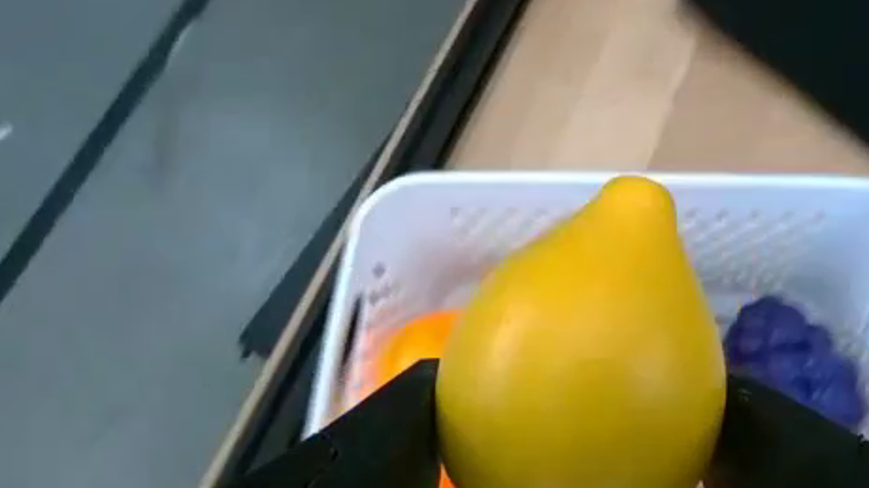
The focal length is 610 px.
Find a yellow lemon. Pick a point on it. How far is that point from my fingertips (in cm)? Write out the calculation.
Where the fingertips would meet: at (573, 388), depth: about 11.0 cm
Yellow lemon: at (581, 379), depth: about 7.2 cm
Forward = object depth - fingertip depth = 7.2 - 11.0 = -3.8 cm
Right of the fingertips: about -0.2 cm
Down from the fingertips: about -0.7 cm
Straight-line distance = sqrt(forward^2 + right^2 + down^2) = sqrt((-3.8)^2 + (-0.2)^2 + (-0.7)^2) = 3.9 cm
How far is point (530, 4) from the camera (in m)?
0.346
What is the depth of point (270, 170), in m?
1.233
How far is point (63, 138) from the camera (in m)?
1.362
